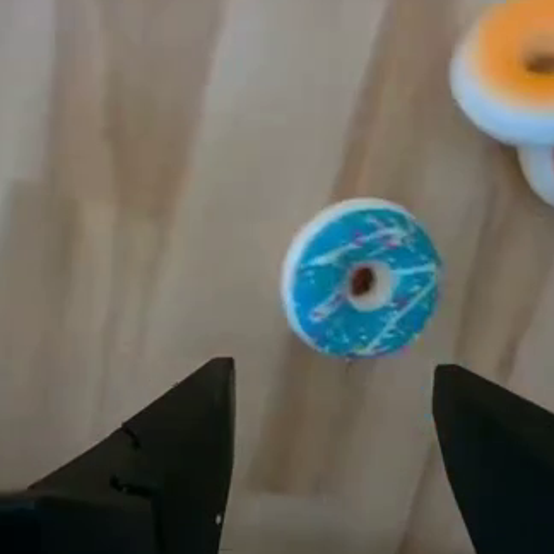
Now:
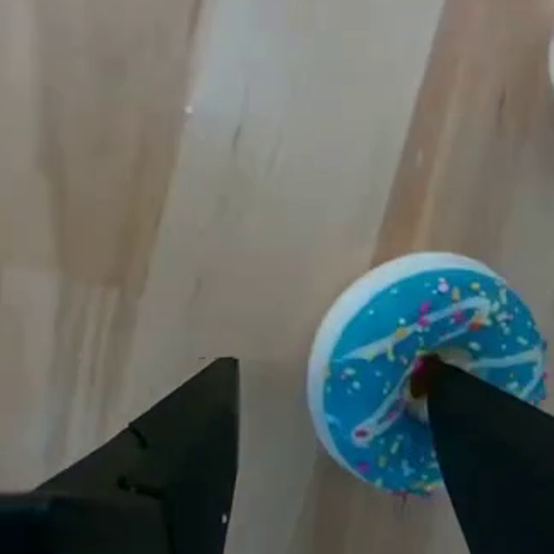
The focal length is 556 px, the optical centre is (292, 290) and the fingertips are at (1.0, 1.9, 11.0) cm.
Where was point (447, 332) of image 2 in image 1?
[373, 249]
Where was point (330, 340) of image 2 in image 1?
[297, 253]
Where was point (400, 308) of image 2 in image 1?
[343, 233]
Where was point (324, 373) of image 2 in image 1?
[292, 275]
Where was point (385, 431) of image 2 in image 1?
[332, 313]
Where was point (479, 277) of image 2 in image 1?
[395, 214]
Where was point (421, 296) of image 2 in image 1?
[357, 226]
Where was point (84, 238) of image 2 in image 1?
[135, 183]
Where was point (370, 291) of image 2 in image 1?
[323, 222]
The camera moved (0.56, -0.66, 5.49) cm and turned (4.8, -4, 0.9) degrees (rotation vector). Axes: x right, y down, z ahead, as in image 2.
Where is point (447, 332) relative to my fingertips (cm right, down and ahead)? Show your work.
In image 1: (373, 249)
Lens distortion: small
Corrected for the turn = (373, 249) rotated by (-4.8, 4, -0.9) degrees = (413, 294)
Parallax in y = 294 - 332 = -38 px
Pixels from centre = 294 - 290 = 4 px
Depth = (focal length × move down - pixels from centre × move ahead) / parallax = (556 × (-0.66) - 4 × 5.49) / (-38) = (-366.96 - 21.96) / (-38) = -388.92 / (-38) = 10.2 cm
Right of the camera = (x - centre x) × depth / focal length = (447 - 292) × 10.2 / 556 = 2.8 cm
Down from the camera = (y - centre y) × depth / focal length = (332 - 290) × 10.2 / 556 = 0.8 cm
Offset = (right, down, depth) - fingertips = (2.8, 0.8, 10.2) - (1.0, 1.9, 11.0) = (1.8, -1.1, -0.8) cm
Between the fingers? maybe
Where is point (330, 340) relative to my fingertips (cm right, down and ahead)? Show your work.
In image 1: (297, 253)
Lens distortion: small
Corrected for the turn = (297, 253) rotated by (-4.8, 4, -0.9) degrees = (336, 299)
Parallax in y = 299 - 340 = -41 px
Pixels from centre = 299 - 290 = 9 px
Depth = (focal length × move down - pixels from centre × move ahead) / parallax = (556 × (-0.66) - 9 × 5.49) / (-41) = (-366.96 - 49.41) / (-41) = -416.37 / (-41) = 10.2 cm
Right of the camera = (x - centre x) × depth / focal length = (330 - 292) × 10.2 / 556 = 0.7 cm
Down from the camera = (y - centre y) × depth / focal length = (340 - 290) × 10.2 / 556 = 0.9 cm
Offset = (right, down, depth) - fingertips = (0.7, 0.9, 10.2) - (1.0, 1.9, 11.0) = (-0.3, -1.0, -0.8) cm
Between the fingers? maybe
